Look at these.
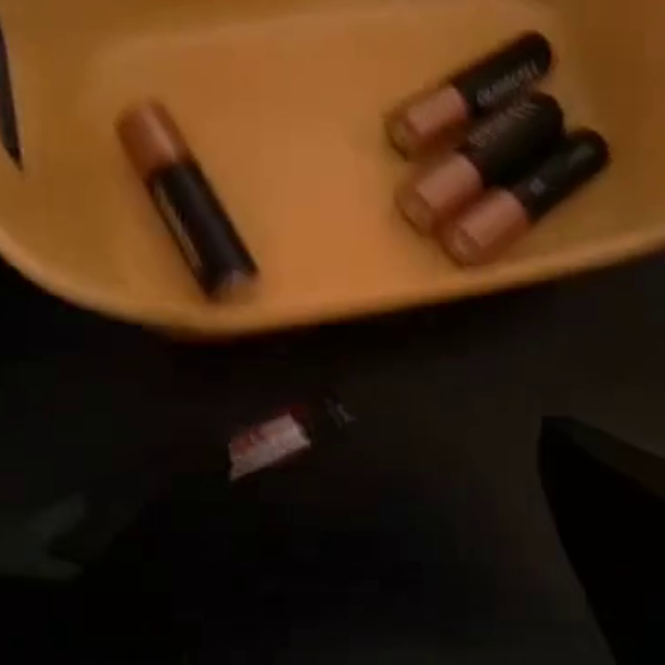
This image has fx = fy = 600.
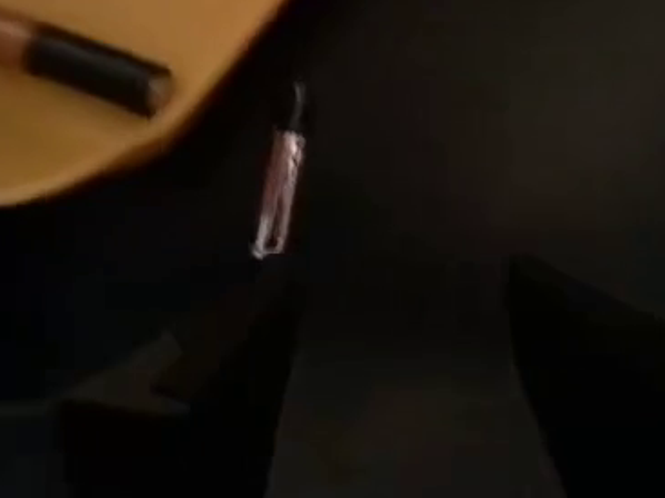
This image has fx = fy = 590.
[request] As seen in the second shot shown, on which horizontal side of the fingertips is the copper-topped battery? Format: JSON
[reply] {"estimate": "left"}
